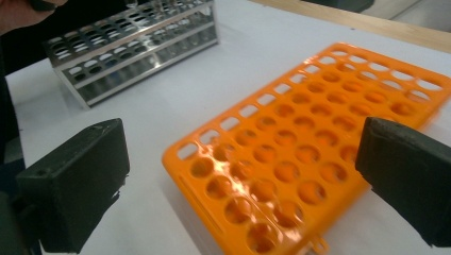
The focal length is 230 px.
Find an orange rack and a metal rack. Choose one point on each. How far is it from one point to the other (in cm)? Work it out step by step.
Orange rack: at (268, 180), depth ≈ 16.4 cm
Metal rack: at (92, 66), depth ≈ 32.6 cm
Offset in the image plane ≈ 25.2 cm
Depth offset = 32.6 - 16.4 = 16.2 cm
Total distance = sqrt(offset in the image plane^2 + depth offset^2) = sqrt(25.2^2 + 16.2^2) = 30.0 cm
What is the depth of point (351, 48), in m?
0.258
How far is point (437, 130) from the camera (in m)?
0.227
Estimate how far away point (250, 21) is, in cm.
45.0
